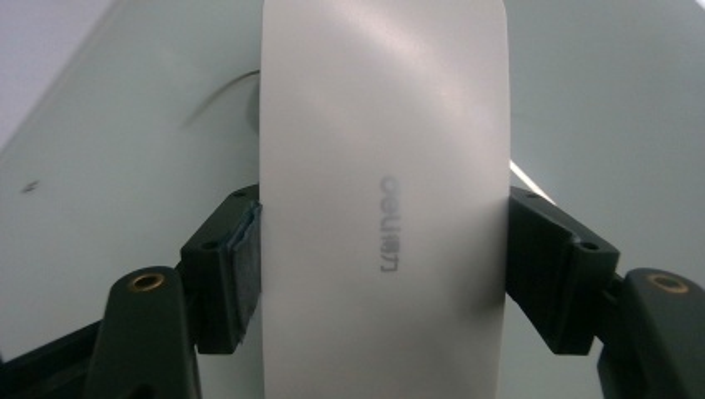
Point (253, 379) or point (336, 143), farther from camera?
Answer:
point (253, 379)
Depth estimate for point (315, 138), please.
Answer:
0.085 metres
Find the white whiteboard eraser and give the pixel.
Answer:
(383, 206)
